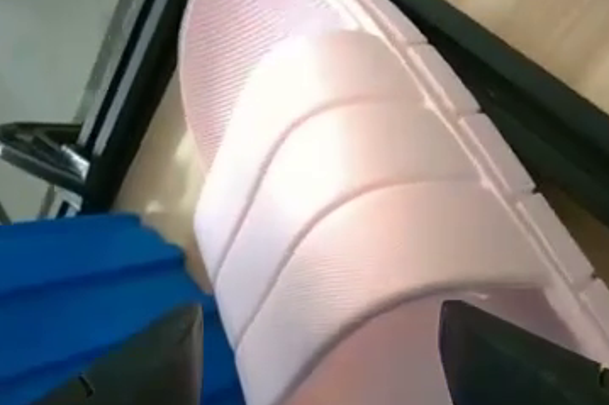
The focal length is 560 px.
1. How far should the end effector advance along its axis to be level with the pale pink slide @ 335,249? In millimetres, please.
13 mm
